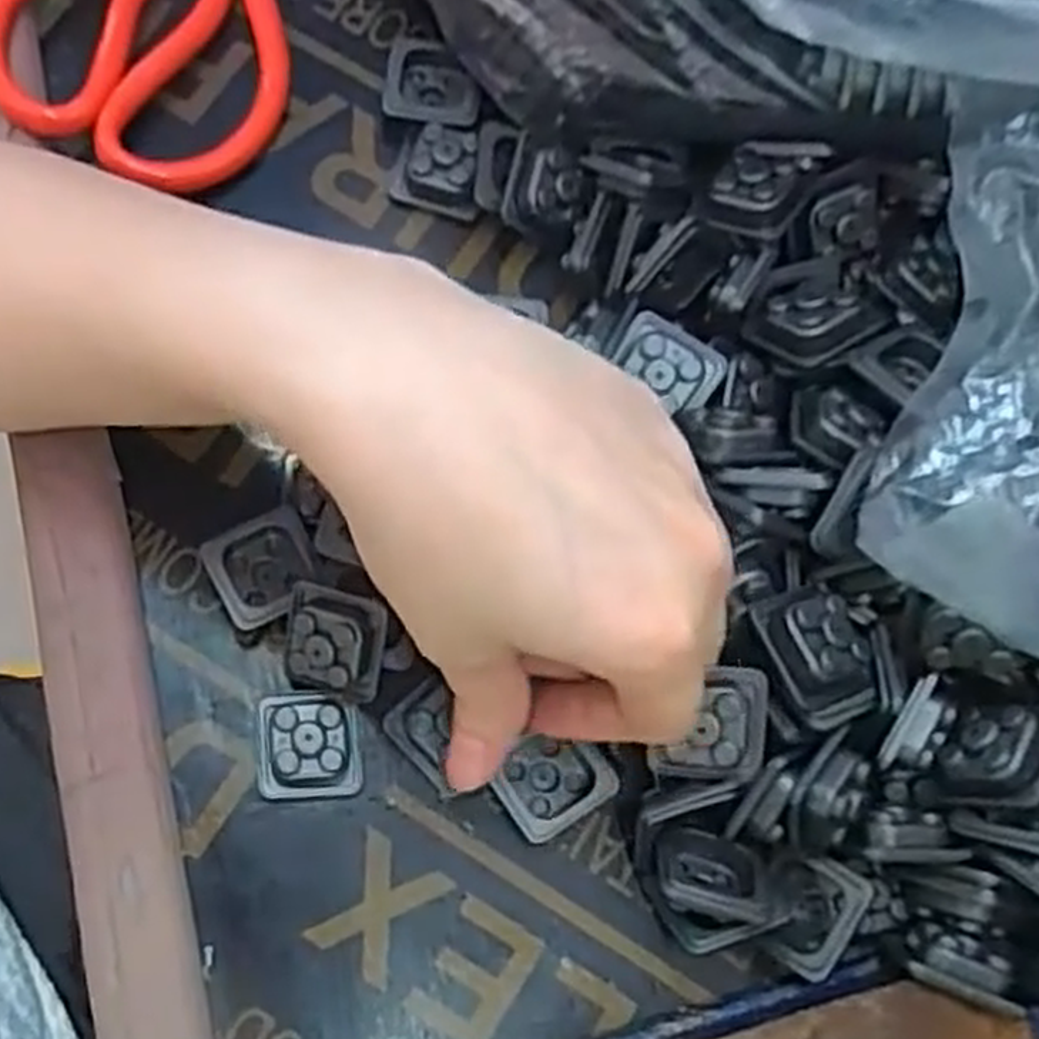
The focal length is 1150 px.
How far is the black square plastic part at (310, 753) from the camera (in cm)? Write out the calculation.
Edge pixels: (310, 693), (310, 799)
Real size: about 3.0 cm
Size in pixels = 799 - 693 = 106 px
Depth = focal length * real size / size in pixels = 1150 * 3.0 / 106 = 32.5 cm
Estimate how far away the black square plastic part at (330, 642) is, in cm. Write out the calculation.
Edge pixels: (348, 592), (326, 693)
Real size: about 2.9 cm
Size in pixels = sqrt((348 - 326)^2 + (693 - 592)^2) = 103 px
Depth = focal length * real size / size in pixels = 1150 * 2.9 / 103 = 32.4 cm
